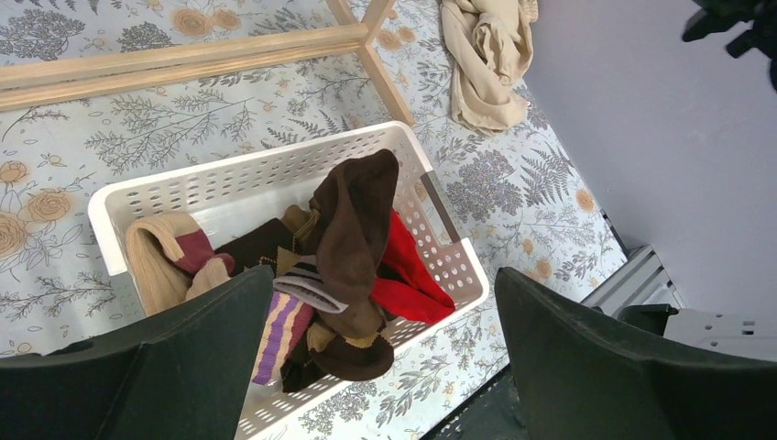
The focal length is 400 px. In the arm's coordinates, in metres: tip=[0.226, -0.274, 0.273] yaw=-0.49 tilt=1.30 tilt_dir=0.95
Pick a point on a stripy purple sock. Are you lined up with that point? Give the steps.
Stripy purple sock: pixel (284, 325)
Going straight down, the gripper lands at: (276, 335)
Error right in the image ≈ 0.006 m
Error up in the image ≈ 0.008 m
Image right, in the arm's axes = (cos(yaw), sin(yaw)) = (cos(-0.49), sin(-0.49)) = (0.882, -0.471)
Image up, in the arm's axes = (-sin(yaw), cos(yaw)) = (0.471, 0.882)
Move = error right × image right + error up × image up = 0.006 × (0.882, -0.471) + 0.008 × (0.471, 0.882) = (0.009, 0.004) m
Goal = tip + move = (0.226, -0.274) + (0.009, 0.004) = (0.235, -0.270) m
Length of the move = √(0.009² + 0.004²) = 0.010 m
Lined up (within 0.02 m)? 0.010 < 0.02, so yes
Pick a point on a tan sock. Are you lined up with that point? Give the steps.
Tan sock: pixel (156, 257)
Going straight down, the gripper lands at: (276, 335)
Error right in the image ≈ -0.098 m
Error up in the image ≈ 0.053 m
Image right, in the arm's axes = (cos(yaw), sin(yaw)) = (cos(-0.49), sin(-0.49)) = (0.882, -0.471)
Image up, in the arm's axes = (-sin(yaw), cos(yaw)) = (0.471, 0.882)
Move = error right × image right + error up × image up = -0.098 × (0.882, -0.471) + 0.053 × (0.471, 0.882) = (-0.061, 0.093) m
Goal = tip + move = (0.226, -0.274) + (-0.061, 0.093) = (0.165, -0.181) m
Length of the move = √((-0.061)² + 0.093²) = 0.111 m
Lined up (within 0.02 m)? 0.111 ≥ 0.02, so no
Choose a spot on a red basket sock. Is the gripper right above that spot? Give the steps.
Red basket sock: pixel (408, 275)
Going straight down, the gripper lands at: (276, 335)
Error right in the image ≈ 0.122 m
Error up in the image ≈ 0.065 m
Image right, in the arm's axes = (cos(yaw), sin(yaw)) = (cos(-0.49), sin(-0.49)) = (0.882, -0.471)
Image up, in the arm's axes = (-sin(yaw), cos(yaw)) = (0.471, 0.882)
Move = error right × image right + error up × image up = 0.122 × (0.882, -0.471) + 0.065 × (0.471, 0.882) = (0.138, 0.000) m
Goal = tip + move = (0.226, -0.274) + (0.138, 0.000) = (0.364, -0.274) m
Length of the move = √(0.138² + 0.000²) = 0.138 m
Lined up (within 0.02 m)? 0.138 ≥ 0.02, so no
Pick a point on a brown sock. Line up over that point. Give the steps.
Brown sock: pixel (353, 211)
Going straight down, the gripper lands at: (276, 335)
Error right in the image ≈ 0.049 m
Error up in the image ≈ 0.106 m
Image right, in the arm's axes = (cos(yaw), sin(yaw)) = (cos(-0.49), sin(-0.49)) = (0.882, -0.471)
Image up, in the arm's axes = (-sin(yaw), cos(yaw)) = (0.471, 0.882)
Move = error right × image right + error up × image up = 0.049 × (0.882, -0.471) + 0.106 × (0.471, 0.882) = (0.093, 0.070) m
Goal = tip + move = (0.226, -0.274) + (0.093, 0.070) = (0.319, -0.204) m
Length of the move = √(0.093² + 0.070²) = 0.116 m
Lined up before moving (within 0.02 m)? 0.116 ≥ 0.02, so no
